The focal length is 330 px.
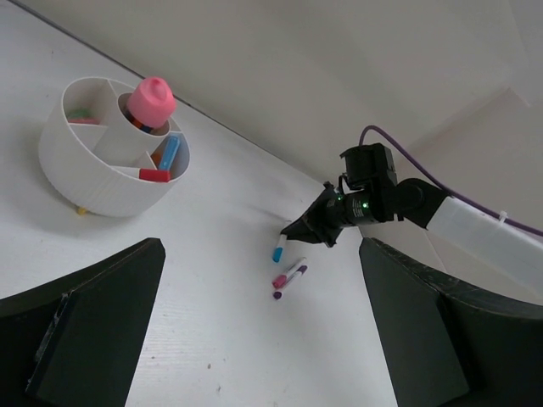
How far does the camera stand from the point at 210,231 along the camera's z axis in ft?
1.622

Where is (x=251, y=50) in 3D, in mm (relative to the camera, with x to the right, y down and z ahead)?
(-43, -306, 639)

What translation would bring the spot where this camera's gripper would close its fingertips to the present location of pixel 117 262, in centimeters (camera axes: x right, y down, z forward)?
(-4.6, 0.2, -3.9)

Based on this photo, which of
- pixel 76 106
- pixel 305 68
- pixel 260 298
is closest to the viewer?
pixel 76 106

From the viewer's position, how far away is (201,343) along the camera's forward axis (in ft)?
1.257

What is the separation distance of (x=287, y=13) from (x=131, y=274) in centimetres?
61.1

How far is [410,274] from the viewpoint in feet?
0.321

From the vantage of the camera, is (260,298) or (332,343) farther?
(332,343)

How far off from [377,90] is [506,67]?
0.319 m

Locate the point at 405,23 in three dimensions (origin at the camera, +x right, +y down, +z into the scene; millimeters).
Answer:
(260, -365, 648)

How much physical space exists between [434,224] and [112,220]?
407 millimetres

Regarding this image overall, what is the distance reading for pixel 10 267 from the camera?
28.9cm

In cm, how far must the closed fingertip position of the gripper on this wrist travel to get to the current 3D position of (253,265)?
38.0

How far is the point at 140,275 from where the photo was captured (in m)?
0.126

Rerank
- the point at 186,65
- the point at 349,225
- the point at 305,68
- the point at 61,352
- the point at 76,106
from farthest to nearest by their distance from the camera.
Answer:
the point at 305,68 → the point at 186,65 → the point at 349,225 → the point at 76,106 → the point at 61,352

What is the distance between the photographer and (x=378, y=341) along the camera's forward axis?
26.33 inches

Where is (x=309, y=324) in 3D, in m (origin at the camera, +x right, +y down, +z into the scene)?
(0.058, 0.190, 0.541)

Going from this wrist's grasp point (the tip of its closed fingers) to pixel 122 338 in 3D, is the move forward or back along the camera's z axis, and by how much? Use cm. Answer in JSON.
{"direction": "back", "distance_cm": 3.9}

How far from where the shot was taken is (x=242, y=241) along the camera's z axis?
53.4 cm

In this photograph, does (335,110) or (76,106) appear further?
(335,110)

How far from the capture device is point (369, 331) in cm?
66.7

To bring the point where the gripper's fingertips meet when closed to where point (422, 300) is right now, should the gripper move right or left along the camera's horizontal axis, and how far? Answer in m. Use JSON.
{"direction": "right", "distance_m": 0.046}

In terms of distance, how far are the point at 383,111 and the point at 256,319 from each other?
61.6 centimetres

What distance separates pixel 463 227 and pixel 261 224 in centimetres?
31.7

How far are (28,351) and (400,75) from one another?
828 millimetres

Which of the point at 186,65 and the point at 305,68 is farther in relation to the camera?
the point at 305,68

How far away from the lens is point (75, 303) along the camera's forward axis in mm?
84
